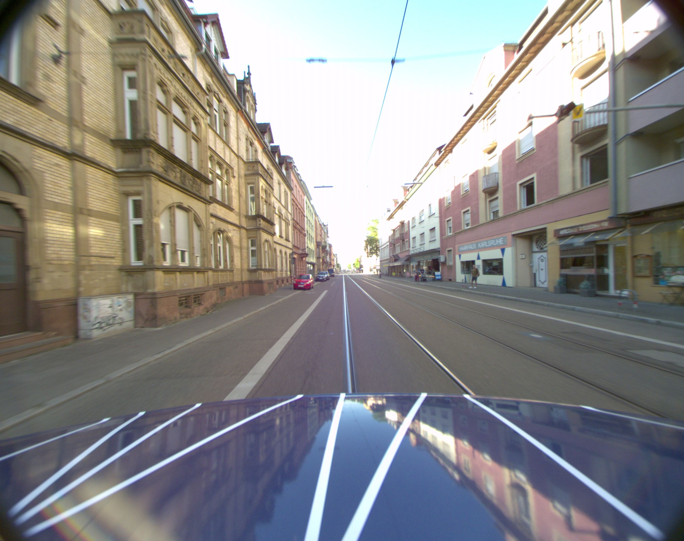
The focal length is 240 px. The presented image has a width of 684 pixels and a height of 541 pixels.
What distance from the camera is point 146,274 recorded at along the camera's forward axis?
6.98 meters

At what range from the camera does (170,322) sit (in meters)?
7.56

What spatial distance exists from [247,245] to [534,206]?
58.7 ft

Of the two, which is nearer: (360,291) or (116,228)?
(116,228)

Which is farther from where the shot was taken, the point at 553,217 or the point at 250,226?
the point at 250,226

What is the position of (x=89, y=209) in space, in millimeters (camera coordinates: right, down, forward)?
(-6651, -1679, 6302)

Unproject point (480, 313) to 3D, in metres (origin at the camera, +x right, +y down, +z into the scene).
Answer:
(4.92, 1.45, 8.64)

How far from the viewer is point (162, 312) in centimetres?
720

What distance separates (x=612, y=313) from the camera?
7.83 meters

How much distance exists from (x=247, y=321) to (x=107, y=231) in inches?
188

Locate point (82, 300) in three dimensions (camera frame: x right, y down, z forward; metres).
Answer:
(-6.56, 0.68, 6.05)

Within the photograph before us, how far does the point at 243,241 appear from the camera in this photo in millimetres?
15872

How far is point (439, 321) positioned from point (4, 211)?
10730mm

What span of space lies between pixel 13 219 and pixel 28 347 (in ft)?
8.92

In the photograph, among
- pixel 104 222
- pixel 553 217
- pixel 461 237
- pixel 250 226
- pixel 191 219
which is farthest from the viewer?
pixel 461 237

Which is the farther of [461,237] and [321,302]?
[461,237]

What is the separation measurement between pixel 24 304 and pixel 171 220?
3.91m

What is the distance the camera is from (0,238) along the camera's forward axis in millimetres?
4891

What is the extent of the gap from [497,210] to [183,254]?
20158mm

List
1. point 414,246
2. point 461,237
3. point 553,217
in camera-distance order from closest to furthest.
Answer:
1. point 553,217
2. point 461,237
3. point 414,246

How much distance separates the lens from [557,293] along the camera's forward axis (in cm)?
1221

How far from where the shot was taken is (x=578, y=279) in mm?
11473

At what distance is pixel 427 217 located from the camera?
31569mm
